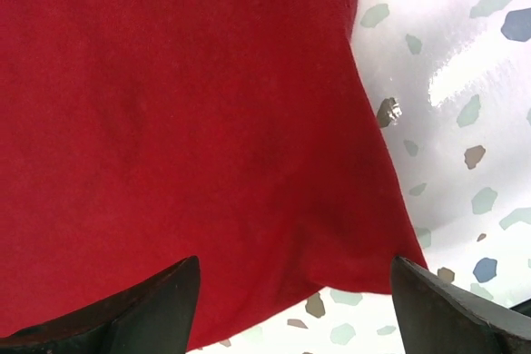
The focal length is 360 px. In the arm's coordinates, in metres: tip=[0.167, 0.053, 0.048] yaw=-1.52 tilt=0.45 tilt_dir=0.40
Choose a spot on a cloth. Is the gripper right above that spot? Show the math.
Cloth: at (174, 131)
Going straight down, the gripper lands at: (307, 224)
Offset right in the picture: about -0.065 m
Offset up in the picture: about 0.046 m
Picture right, in the arm's axes = (cos(yaw), sin(yaw)) = (cos(-1.52), sin(-1.52)) = (0.051, -0.999)
Picture up, in the arm's axes = (-sin(yaw), cos(yaw)) = (0.999, 0.051)
Move = offset right * picture right + offset up * picture up = -0.065 * (0.051, -0.999) + 0.046 * (0.999, 0.051) = (0.043, 0.067) m
New position = tip + move = (0.167, 0.053) + (0.043, 0.067) = (0.210, 0.120) m
Length of the move = sqrt(0.043^2 + 0.067^2) = 0.080 m
Lined up (within 0.02 m)? 0.080 >= 0.02, so no
